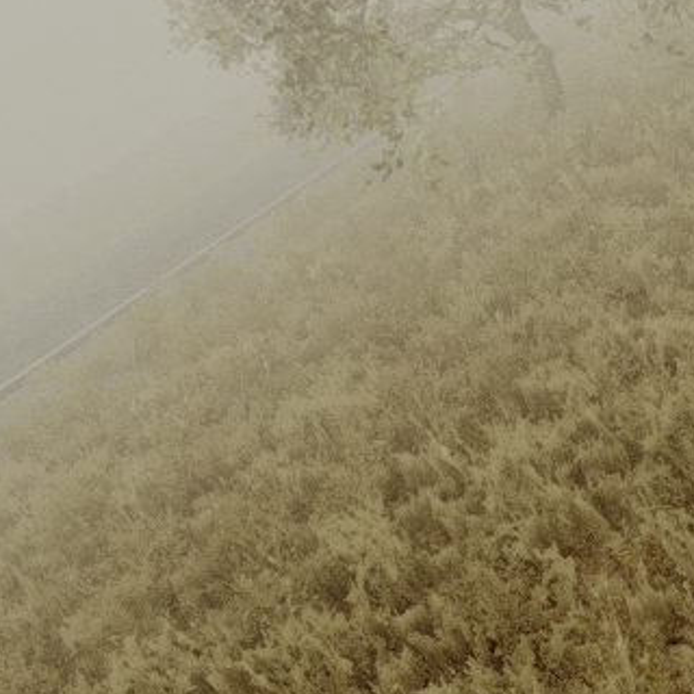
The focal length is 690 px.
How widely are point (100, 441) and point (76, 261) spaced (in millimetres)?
14690

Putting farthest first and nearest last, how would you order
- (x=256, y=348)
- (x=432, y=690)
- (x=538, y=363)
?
(x=256, y=348)
(x=538, y=363)
(x=432, y=690)

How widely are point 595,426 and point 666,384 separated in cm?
57

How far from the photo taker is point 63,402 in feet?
31.3

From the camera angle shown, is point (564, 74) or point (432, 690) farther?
point (564, 74)

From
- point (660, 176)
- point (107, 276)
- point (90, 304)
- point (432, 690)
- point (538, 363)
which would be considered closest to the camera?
point (432, 690)

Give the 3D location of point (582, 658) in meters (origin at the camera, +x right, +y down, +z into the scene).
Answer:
(1.25, 1.60, 3.77)

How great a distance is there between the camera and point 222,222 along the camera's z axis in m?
15.8

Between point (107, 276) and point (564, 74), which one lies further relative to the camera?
point (107, 276)

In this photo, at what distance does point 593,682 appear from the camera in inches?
145

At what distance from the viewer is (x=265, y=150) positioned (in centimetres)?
2426

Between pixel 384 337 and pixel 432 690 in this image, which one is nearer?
pixel 432 690

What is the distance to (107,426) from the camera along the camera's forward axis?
29.5 ft

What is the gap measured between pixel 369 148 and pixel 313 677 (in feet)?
44.9

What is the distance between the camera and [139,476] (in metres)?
6.90

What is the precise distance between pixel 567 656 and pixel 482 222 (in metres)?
5.89

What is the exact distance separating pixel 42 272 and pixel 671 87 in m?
19.9

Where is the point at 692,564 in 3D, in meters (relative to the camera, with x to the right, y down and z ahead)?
(1.89, 1.16, 3.76)

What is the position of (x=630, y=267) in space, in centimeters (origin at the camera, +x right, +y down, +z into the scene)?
(250, -71, 582)

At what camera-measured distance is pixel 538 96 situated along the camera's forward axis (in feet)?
39.4

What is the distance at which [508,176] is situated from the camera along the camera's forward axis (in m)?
8.79

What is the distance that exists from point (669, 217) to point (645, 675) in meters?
4.57

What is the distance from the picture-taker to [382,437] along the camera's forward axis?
5876mm
